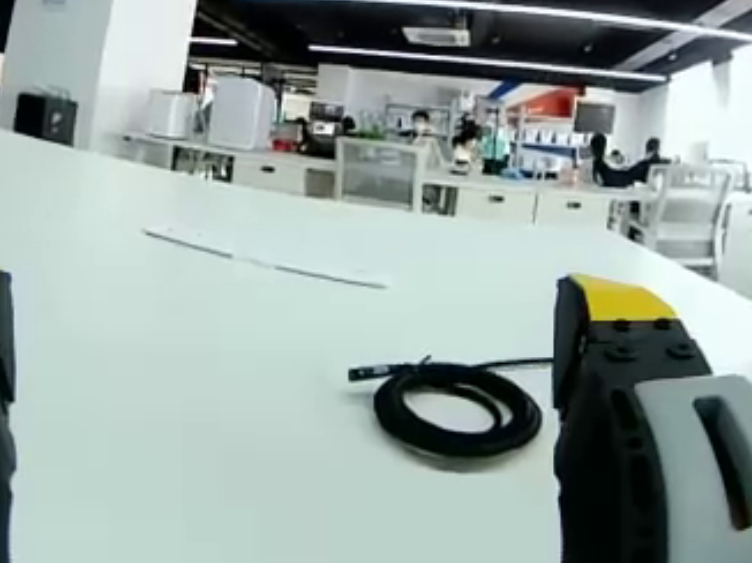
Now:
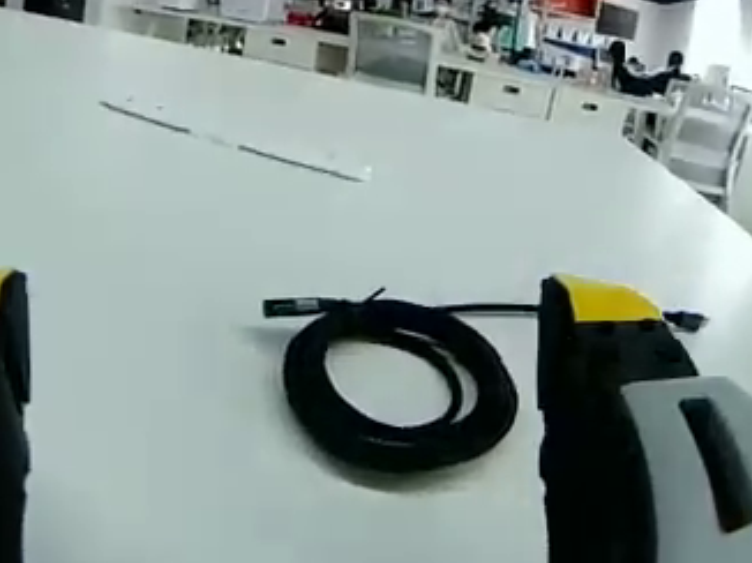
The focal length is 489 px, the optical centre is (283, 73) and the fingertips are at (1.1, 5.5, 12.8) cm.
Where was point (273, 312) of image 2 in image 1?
[357, 377]
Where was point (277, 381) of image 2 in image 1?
[372, 422]
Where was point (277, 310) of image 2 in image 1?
[360, 375]
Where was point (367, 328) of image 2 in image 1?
[427, 383]
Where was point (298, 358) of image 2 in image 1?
[387, 403]
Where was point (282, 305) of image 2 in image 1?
[364, 371]
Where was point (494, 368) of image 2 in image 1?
[524, 400]
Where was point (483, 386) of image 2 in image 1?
[516, 413]
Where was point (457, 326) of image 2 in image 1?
[493, 376]
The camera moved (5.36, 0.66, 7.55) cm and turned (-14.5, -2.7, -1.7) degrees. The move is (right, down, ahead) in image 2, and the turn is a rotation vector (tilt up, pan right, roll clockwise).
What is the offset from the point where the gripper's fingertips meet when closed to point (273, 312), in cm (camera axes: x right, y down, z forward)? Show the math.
Same point in image 1: (357, 377)
Lens distortion: too large to triangulate
Depth ≈ 18.6 cm
Right of the camera ≈ -0.4 cm
Down from the camera ≈ 10.0 cm
Offset = (right, down, depth) - fingertips = (-0.4, 10.0, 18.6) - (1.1, 5.5, 12.8) = (-1.5, 4.5, 5.8) cm
Between the fingers? no
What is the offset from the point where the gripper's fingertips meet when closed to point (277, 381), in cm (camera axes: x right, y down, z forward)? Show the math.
Same point in image 1: (372, 422)
Lens distortion: too large to triangulate
Depth ≈ 16.0 cm
Right of the camera ≈ -0.2 cm
Down from the camera ≈ 11.8 cm
Offset = (right, down, depth) - fingertips = (-0.2, 11.8, 16.0) - (1.1, 5.5, 12.8) = (-1.3, 6.3, 3.2) cm
Between the fingers? no
